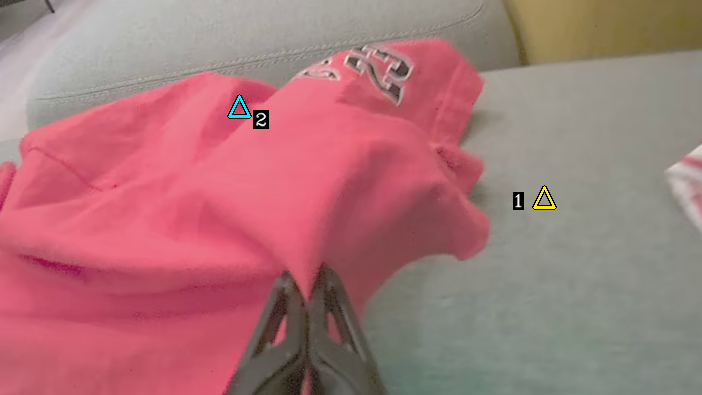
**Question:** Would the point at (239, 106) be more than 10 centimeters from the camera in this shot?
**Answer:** yep

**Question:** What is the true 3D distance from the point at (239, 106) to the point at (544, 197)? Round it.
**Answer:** Roughly 15 centimeters.

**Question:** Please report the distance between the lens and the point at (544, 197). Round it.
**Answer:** I'd say 21 centimeters.

